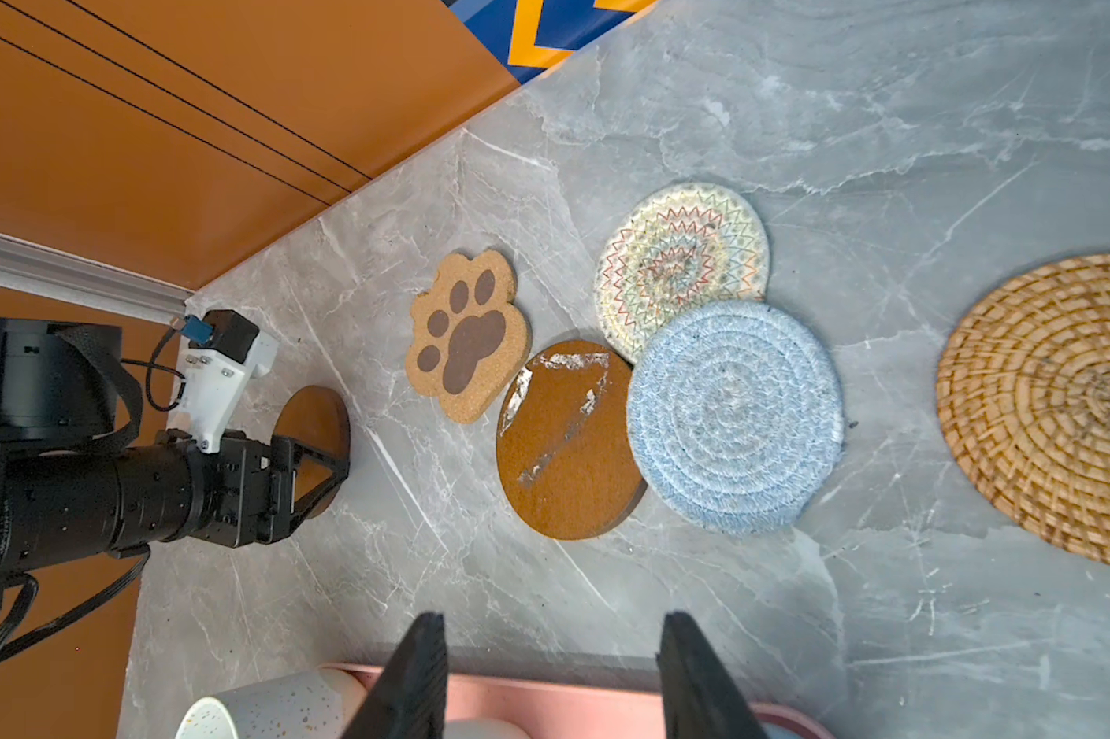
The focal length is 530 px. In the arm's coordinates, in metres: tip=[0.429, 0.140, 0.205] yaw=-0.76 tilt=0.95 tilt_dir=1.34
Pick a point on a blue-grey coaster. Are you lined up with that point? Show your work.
Blue-grey coaster: pixel (733, 405)
Where the gripper would land if lowered straight down: (794, 566)
Error right in the picture: about -0.017 m
Error up in the picture: about 0.070 m
Picture right, in the arm's axes = (cos(yaw), sin(yaw)) = (cos(-0.76), sin(-0.76)) = (0.725, -0.689)
Picture up, in the arm's axes = (-sin(yaw), cos(yaw)) = (0.689, 0.725)
Move = error right * picture right + error up * picture up = -0.017 * (0.725, -0.689) + 0.070 * (0.689, 0.725) = (0.036, 0.062) m
Goal = tip + move = (0.429, 0.140) + (0.036, 0.062) = (0.465, 0.202) m
Length of the move = sqrt(0.036^2 + 0.062^2) = 0.072 m
Lined up (within 0.02 m)? 0.072 >= 0.02, so no
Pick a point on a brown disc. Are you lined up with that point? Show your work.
Brown disc: pixel (571, 478)
Where the gripper would land if lowered straight down: (794, 566)
Error right in the picture: about -0.114 m
Error up in the picture: about 0.042 m
Picture right, in the arm's axes = (cos(yaw), sin(yaw)) = (cos(-0.76), sin(-0.76)) = (0.725, -0.689)
Picture up, in the arm's axes = (-sin(yaw), cos(yaw)) = (0.689, 0.725)
Move = error right * picture right + error up * picture up = -0.114 * (0.725, -0.689) + 0.042 * (0.689, 0.725) = (-0.054, 0.109) m
Goal = tip + move = (0.429, 0.140) + (-0.054, 0.109) = (0.375, 0.249) m
Length of the move = sqrt((-0.054)^2 + 0.109^2) = 0.122 m
Lined up (within 0.02 m)? 0.122 >= 0.02, so no
